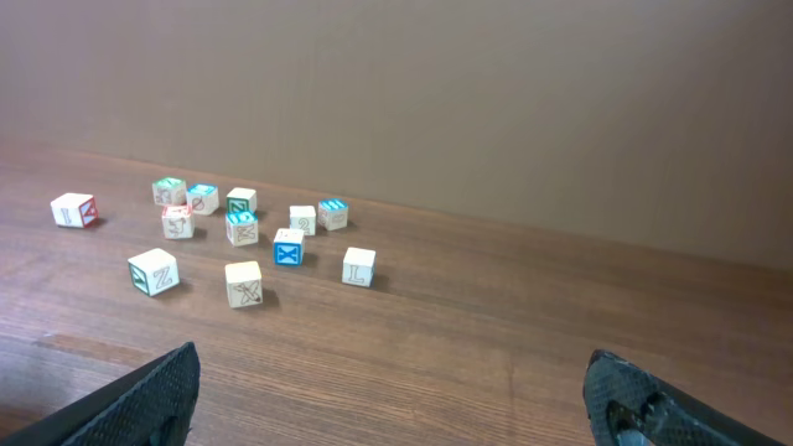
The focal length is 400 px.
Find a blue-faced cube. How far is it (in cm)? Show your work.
Location: (288, 242)
Edge pixels: (289, 229), (289, 265)
Size in the image = 265 - 229 = 36 px
Actual size ≈ 4.0 cm
Depth = focal length × actual size / size in the image = 400 × 4.0 / 36 = 44.4 cm
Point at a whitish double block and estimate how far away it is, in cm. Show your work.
Location: (153, 265)
Edge pixels: (131, 281), (176, 263)
Size in the image = √((176 - 131)² + (281 - 263)²) = 48 px
Actual size ≈ 4.4 cm
Depth = focal length × actual size / size in the image = 400 × 4.4 / 48 = 36.7 cm
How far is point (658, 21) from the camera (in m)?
0.489
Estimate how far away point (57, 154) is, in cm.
66.1
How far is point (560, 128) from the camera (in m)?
0.557
